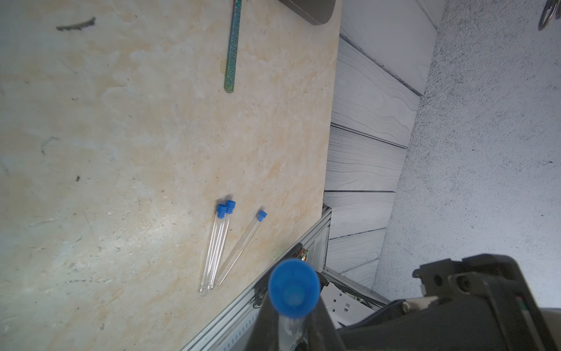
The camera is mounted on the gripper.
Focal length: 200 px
Determine whether the small blue cap near 285,290 is narrower than 3.5 centimetres.
[A] No
[B] Yes
-> [B]
What's the depth to the small blue cap near 285,290?
[A] 3.6 centimetres
[B] 6.5 centimetres
[C] 21.2 centimetres
[D] 11.8 centimetres
-> [B]
The test tube near 244,240 to the small blue cap near 285,290, how far?
[A] 69.7 centimetres
[B] 36.5 centimetres
-> [B]
